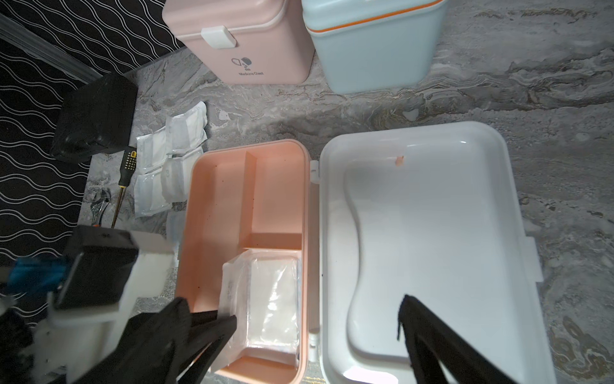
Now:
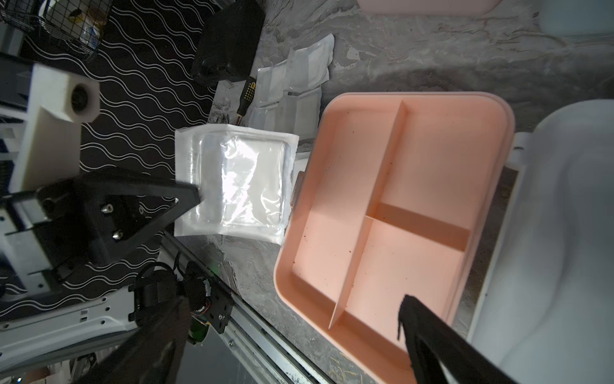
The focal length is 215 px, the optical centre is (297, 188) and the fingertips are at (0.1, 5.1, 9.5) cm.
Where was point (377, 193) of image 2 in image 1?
[247, 227]
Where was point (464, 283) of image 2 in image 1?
[306, 272]
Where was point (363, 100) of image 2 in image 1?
[221, 155]
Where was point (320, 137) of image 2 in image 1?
[193, 192]
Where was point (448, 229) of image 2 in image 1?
[291, 237]
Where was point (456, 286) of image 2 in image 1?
[302, 276]
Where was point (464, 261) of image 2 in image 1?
[303, 256]
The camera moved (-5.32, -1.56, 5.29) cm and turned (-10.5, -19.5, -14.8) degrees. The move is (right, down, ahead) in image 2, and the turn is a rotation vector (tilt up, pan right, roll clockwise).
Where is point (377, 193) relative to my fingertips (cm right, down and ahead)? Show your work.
In image 1: (247, 227)
Lens distortion: small
With the camera's turn undone = (247, 227) rotated by (10.5, 19.5, 14.8) degrees = (318, 183)
Shift in x = 318 - 377 = -59 px
Pixels from centre = 318 - 297 = 21 px
Depth = (focal length * move right - pixels from centre * move ahead) / shift = (215 * (-5.32) - 21 * 5.29) / (-59) = (-1143.8 - 111.09) / (-59) = -1254.89 / (-59) = 21.3 cm
Right of the camera = (x - centre x) * depth / focal length = (377 - 297) * 21.3 / 215 = 7.9 cm
Down from the camera = (y - centre y) * depth / focal length = (193 - 188) * 21.3 / 215 = 0.5 cm
Offset = (right, down, depth) - fingertips = (7.9, 0.5, 21.3) - (0.1, 5.1, 9.5) = (7.8, -4.6, 11.8) cm
Between the fingers? no
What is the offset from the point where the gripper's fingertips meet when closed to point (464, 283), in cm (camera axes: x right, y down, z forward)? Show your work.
In image 1: (306, 272)
Lens distortion: small
With the camera's turn undone = (306, 272) rotated by (10.5, 19.5, 14.8) degrees = (362, 242)
Shift in x = 362 - 464 = -102 px
Pixels from centre = 362 - 297 = 65 px
Depth = (focal length * move right - pixels from centre * move ahead) / shift = (215 * (-5.32) - 65 * 5.29) / (-102) = (-1143.8 - 343.85) / (-102) = -1487.65 / (-102) = 14.6 cm
Right of the camera: about 11.4 cm
Down from the camera: about 6.0 cm
Offset = (right, down, depth) - fingertips = (11.4, 6.0, 14.6) - (0.1, 5.1, 9.5) = (11.3, 0.9, 5.1) cm
Between the fingers? no
